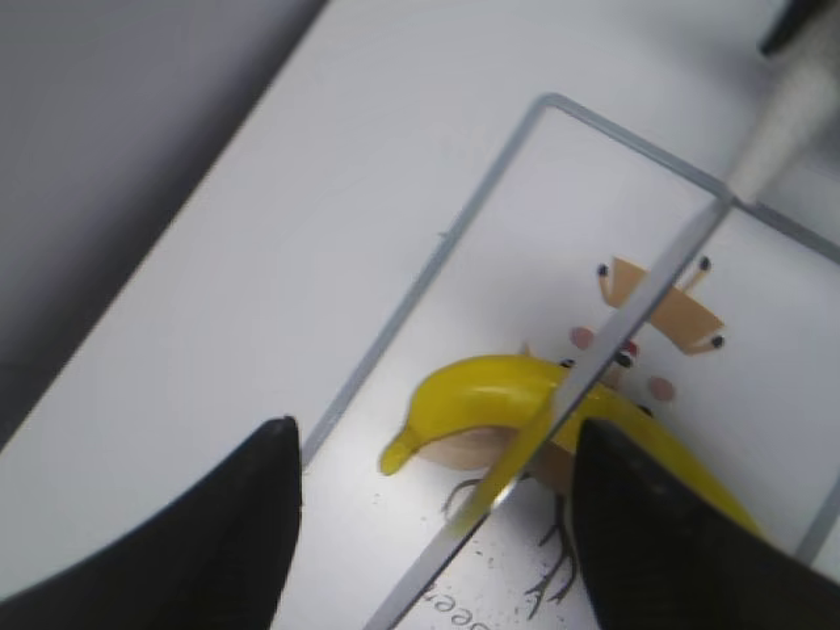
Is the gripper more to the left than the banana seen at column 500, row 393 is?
yes
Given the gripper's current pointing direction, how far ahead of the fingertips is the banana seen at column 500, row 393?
roughly 166 millimetres
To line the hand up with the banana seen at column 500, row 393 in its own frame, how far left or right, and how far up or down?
right 33 millimetres, down 75 millimetres
